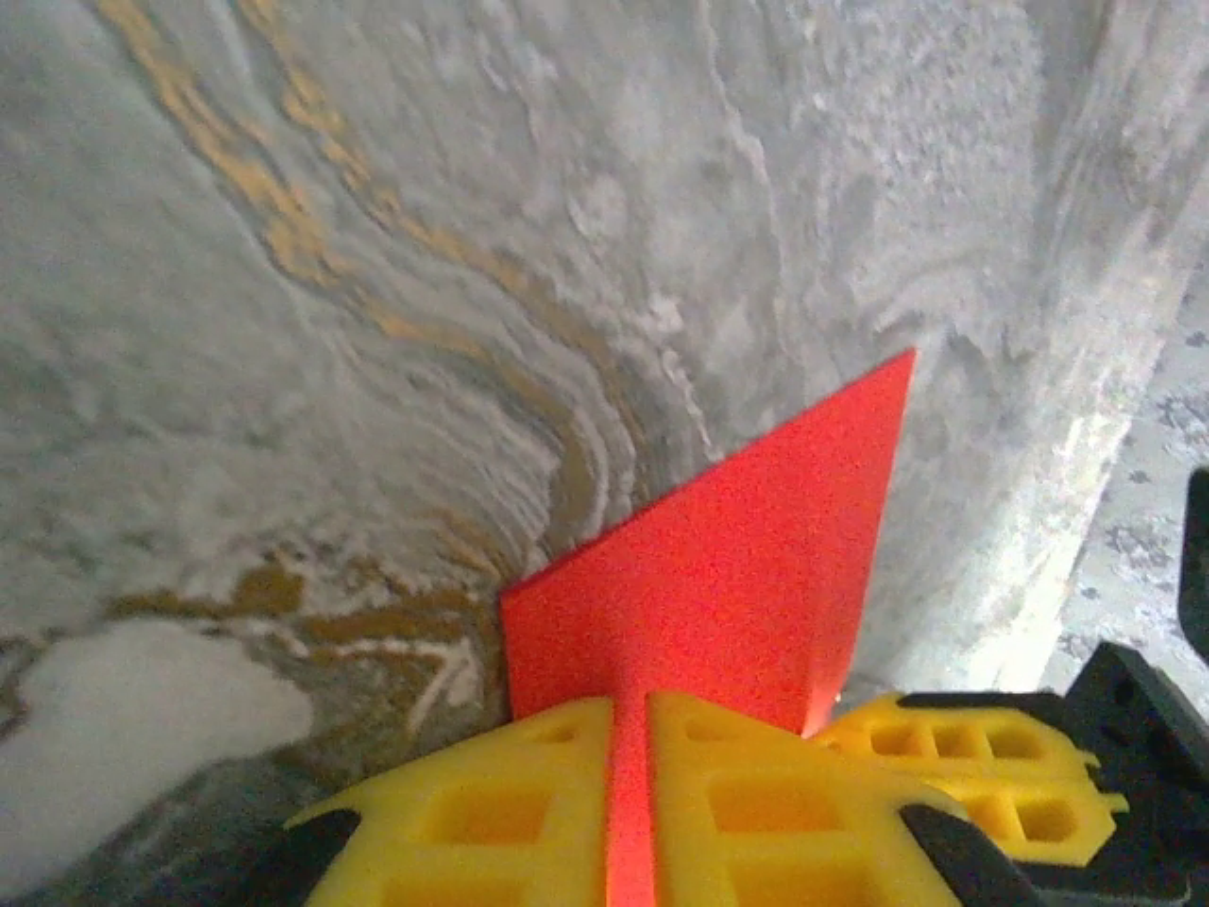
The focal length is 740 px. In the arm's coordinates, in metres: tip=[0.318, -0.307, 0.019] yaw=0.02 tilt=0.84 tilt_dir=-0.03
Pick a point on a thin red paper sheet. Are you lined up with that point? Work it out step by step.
Thin red paper sheet: at (724, 596)
Spot straight below the gripper: (595, 712)
Gap right in the image ≈ 0.027 m
Gap up in the image ≈ 0.003 m
Image right, in the arm's axes = (cos(yaw), sin(yaw)) = (cos(0.02), sin(0.02)) = (1.000, 0.020)
Image up, in the arm's axes = (-sin(yaw), cos(yaw)) = (-0.020, 1.000)
Move = gap right · image right + gap up · image up = 0.027 · (1.000, 0.020) + 0.003 · (-0.020, 1.000) = (0.027, 0.004) m
Goal = tip + move = (0.318, -0.307) + (0.027, 0.004) = (0.345, -0.303) m
Distance to move = √(0.027² + 0.004²) = 0.027 m
Lined up (within 0.02 m)? 0.027 ≥ 0.02, so no
